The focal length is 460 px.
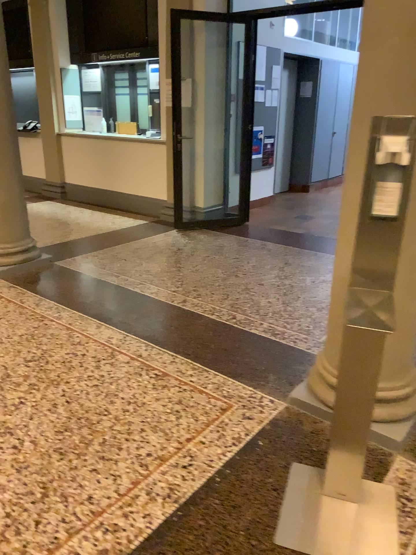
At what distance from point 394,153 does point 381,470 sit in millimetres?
1314

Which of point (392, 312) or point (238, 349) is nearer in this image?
point (392, 312)

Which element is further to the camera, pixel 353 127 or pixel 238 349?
pixel 238 349

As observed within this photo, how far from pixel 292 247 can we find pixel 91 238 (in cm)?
214

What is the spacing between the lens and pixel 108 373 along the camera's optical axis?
2486mm

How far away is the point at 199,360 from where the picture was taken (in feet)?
8.63

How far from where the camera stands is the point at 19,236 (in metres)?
4.04

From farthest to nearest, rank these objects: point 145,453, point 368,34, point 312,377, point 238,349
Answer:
1. point 238,349
2. point 312,377
3. point 145,453
4. point 368,34

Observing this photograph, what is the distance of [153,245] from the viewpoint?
15.7ft

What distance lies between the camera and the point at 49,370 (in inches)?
98.1

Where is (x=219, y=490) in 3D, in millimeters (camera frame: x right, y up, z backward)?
(44, -824, -1735)

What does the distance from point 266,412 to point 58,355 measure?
1241 mm

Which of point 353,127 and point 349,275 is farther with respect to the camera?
point 353,127

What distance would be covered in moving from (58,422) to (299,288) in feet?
7.15

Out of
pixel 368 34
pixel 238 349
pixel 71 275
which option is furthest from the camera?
pixel 71 275

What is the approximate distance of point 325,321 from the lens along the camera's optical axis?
3.02 m

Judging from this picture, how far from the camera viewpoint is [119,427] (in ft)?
6.77

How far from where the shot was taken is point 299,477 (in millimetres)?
1767

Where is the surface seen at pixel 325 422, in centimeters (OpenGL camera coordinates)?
(54, -69, -210)

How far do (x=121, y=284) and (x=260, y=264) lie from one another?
130 cm

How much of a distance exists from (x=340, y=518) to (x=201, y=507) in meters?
0.49

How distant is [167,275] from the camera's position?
392cm

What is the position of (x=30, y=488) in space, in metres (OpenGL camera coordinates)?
(-0.67, -0.82, -1.74)
